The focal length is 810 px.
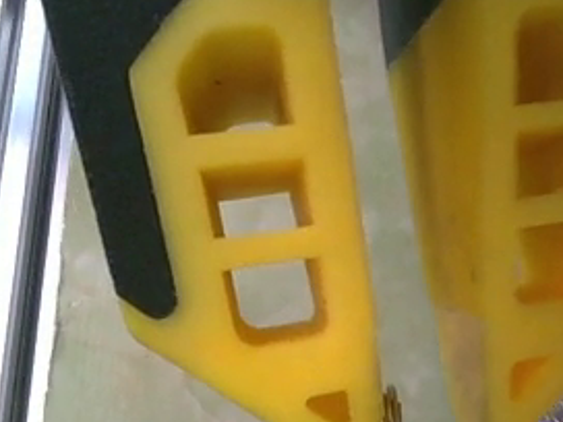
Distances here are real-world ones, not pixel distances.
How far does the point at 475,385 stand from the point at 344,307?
0.84 inches

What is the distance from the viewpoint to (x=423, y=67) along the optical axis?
10.5cm

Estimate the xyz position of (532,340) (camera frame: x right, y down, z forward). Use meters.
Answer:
(0.029, 0.015, 0.089)

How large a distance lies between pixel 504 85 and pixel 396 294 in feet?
0.722

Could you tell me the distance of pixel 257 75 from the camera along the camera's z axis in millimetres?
88

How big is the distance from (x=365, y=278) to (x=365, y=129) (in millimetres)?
236

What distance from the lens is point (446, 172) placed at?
9.9 cm

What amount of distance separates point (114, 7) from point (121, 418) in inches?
8.88

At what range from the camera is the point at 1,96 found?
0.320 metres

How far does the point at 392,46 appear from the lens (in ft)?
0.415

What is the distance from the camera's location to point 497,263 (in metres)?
0.086

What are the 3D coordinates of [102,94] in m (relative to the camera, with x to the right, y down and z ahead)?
(-0.016, -0.011, 0.077)

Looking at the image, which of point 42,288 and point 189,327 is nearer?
point 189,327

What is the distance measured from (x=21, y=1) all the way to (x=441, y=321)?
0.903 feet

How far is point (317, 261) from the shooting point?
3.33 inches

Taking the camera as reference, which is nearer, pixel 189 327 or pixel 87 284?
pixel 189 327

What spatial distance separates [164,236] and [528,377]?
0.045 metres

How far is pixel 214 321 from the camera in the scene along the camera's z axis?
0.085m

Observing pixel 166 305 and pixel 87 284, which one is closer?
pixel 166 305

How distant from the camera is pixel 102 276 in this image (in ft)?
0.968

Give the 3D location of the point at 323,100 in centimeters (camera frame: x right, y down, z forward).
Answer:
(0.4, -1.1, 7.9)
